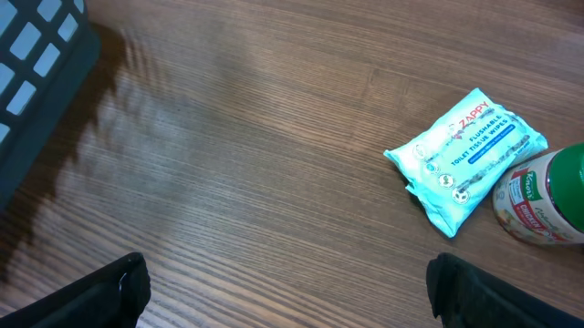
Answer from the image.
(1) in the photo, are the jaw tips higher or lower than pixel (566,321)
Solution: higher
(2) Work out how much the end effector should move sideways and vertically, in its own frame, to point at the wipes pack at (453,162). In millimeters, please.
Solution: right 131 mm, down 32 mm
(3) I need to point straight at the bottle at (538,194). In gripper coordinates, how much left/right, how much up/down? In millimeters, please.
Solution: right 173 mm, down 37 mm
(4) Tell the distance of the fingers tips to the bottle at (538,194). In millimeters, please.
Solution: 206 mm
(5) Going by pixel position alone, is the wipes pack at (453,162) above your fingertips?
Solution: yes
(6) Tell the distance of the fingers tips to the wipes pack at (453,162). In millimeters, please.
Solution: 198 mm
